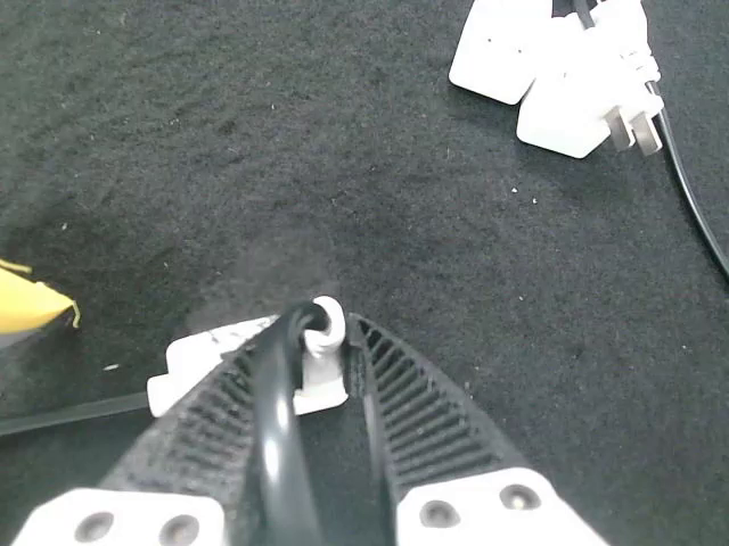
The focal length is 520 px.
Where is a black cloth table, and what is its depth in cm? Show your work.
Location: (229, 138)
Edges: (33, 272), (717, 272)
Apparent size = 717 − 33 = 684 px
Actual size ≈ 24.2 cm
Depth = focal length × actual size ÷ apparent size = 520 × 24.2 ÷ 684 = 18.4 cm
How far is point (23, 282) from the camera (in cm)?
14.0
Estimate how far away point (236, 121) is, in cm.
19.0
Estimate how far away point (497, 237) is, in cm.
19.0
